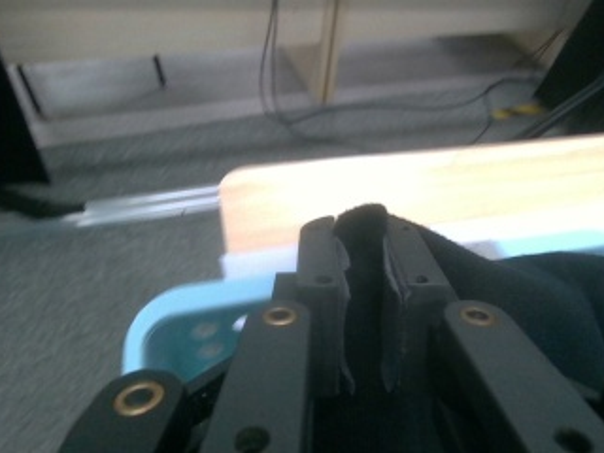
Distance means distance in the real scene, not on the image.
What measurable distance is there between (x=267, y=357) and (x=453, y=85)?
188.1cm

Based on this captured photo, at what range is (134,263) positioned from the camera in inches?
40.64

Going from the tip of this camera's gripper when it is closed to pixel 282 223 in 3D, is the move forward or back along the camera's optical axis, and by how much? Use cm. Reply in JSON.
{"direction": "forward", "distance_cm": 19.1}

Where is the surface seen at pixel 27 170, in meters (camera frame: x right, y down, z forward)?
(-0.649, -0.132, 0.986)

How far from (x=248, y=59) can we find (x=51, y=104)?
29.35 inches

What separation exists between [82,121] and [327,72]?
843 mm

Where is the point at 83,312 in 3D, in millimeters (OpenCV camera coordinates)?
(-492, 194, 939)

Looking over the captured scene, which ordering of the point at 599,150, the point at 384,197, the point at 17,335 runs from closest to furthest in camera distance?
the point at 384,197
the point at 599,150
the point at 17,335

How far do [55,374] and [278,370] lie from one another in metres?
0.974

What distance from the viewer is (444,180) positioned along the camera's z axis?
1.144 ft

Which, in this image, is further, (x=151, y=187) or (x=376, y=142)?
(x=376, y=142)

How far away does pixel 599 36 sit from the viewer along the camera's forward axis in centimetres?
124.6

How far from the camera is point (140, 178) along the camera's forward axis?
4.004ft

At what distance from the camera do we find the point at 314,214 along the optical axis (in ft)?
1.028

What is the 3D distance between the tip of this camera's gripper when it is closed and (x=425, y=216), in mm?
224

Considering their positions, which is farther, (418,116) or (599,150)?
(418,116)

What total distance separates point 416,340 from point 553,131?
173.4 cm

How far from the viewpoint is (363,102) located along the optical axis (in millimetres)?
1575

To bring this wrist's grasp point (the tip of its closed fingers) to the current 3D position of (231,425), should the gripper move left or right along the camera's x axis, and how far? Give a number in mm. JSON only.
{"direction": "left", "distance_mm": 22}

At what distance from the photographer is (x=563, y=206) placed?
0.338 m

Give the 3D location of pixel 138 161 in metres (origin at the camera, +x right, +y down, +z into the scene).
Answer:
(-0.498, -0.199, 1.267)

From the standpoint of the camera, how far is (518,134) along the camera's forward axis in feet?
4.998

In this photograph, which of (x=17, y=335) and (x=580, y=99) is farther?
(x=580, y=99)

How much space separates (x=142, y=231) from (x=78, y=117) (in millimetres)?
574

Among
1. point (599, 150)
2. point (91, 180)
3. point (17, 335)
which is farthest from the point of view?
point (91, 180)

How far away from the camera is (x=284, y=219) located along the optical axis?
30.7cm

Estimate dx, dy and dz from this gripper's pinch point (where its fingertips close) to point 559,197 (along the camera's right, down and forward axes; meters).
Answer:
(0.210, -0.033, 0.233)
